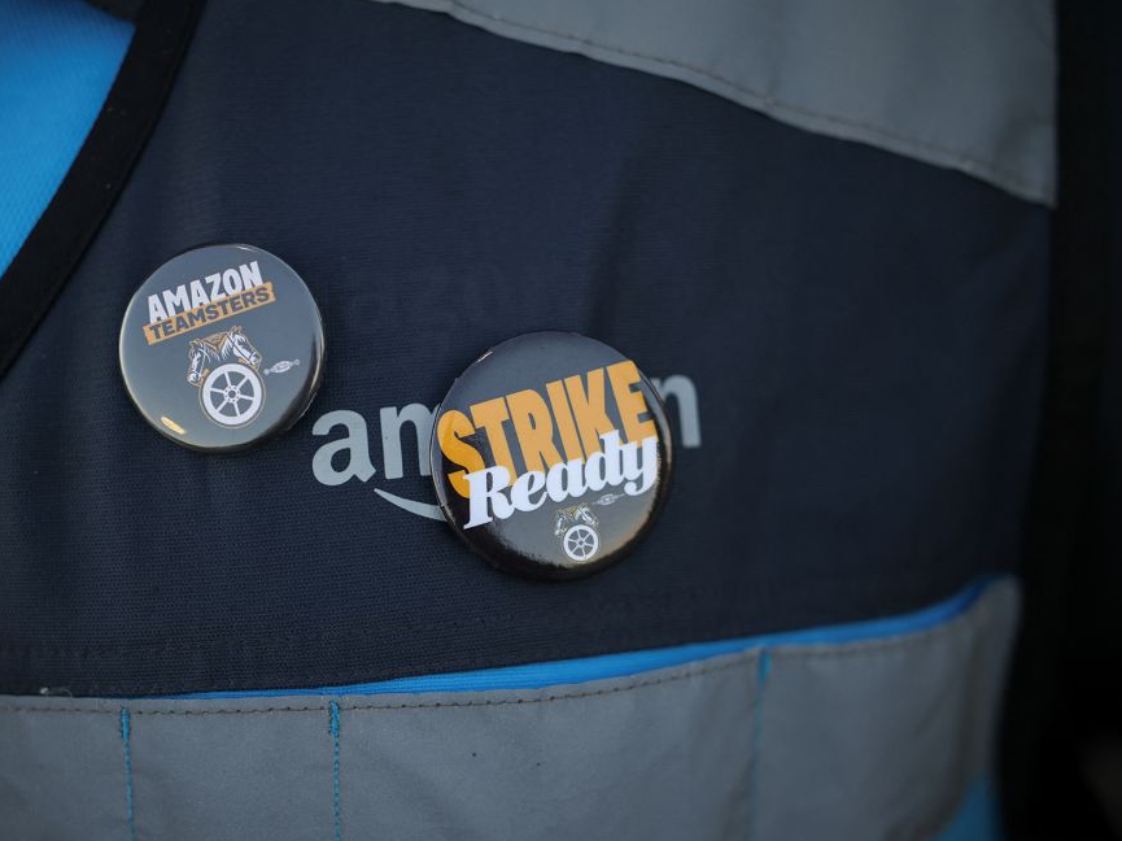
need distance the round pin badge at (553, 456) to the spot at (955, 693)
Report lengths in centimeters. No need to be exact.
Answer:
about 14 cm
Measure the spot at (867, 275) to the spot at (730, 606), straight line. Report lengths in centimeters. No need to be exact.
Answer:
about 9 cm
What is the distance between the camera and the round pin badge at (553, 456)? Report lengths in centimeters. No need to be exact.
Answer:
about 29 cm
